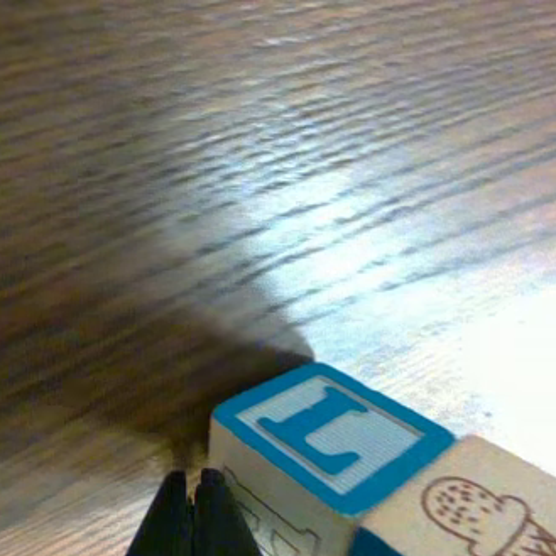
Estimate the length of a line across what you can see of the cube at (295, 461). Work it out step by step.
Physical span ≈ 2.9 cm
Endpoints: (220, 406), (363, 511)
Apparent span = √((363 - 220)² + (511 - 406)²) = 177 px
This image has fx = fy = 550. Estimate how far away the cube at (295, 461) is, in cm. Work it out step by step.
Depth = focal length · physical span / apparent span = 550 · 2.9 / 177 = 9.0 cm
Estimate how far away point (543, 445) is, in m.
0.196
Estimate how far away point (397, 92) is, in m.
0.094
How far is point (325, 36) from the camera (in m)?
0.082
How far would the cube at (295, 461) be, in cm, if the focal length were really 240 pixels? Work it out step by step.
Depth = focal length · physical span / apparent span = 240 · 2.9 / 177 = 3.9 cm
